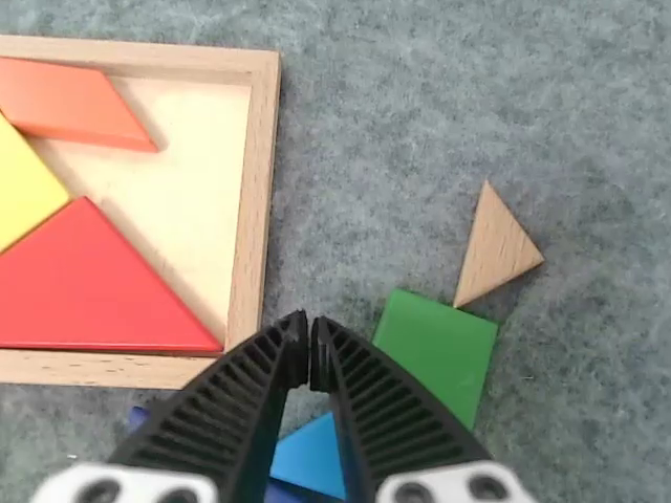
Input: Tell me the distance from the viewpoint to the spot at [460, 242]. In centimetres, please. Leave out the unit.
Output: 16.7
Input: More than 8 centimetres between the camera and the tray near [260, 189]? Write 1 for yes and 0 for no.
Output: 1
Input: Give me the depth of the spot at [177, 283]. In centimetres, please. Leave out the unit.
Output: 15.8
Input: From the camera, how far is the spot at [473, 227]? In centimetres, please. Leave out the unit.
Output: 16.3
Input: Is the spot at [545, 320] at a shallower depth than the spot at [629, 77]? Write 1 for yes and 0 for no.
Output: 1
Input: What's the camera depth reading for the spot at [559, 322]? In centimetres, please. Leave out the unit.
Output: 15.8
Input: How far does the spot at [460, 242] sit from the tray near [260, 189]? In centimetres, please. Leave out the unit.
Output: 7.2
